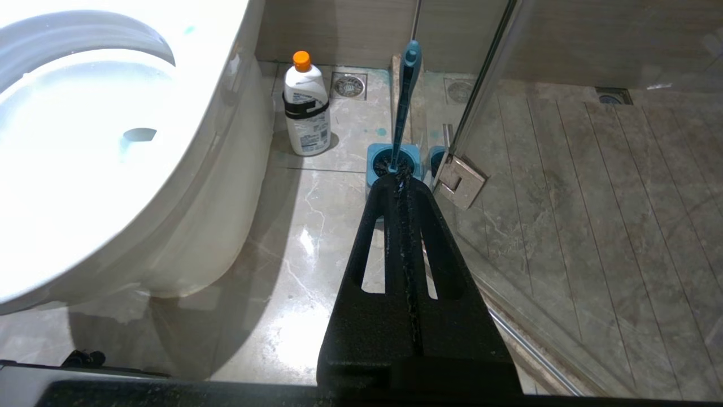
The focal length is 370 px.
Measured from the camera, the farther of the cleaner at column 306, row 104 and the metal hinge at column 461, row 179 is the cleaner.
The span of the cleaner at column 306, row 104 from edge to edge is 88 mm.
In the real scene, the metal hinge at column 461, row 179 and the cleaner at column 306, row 104 are separated by 359 mm, point to point.
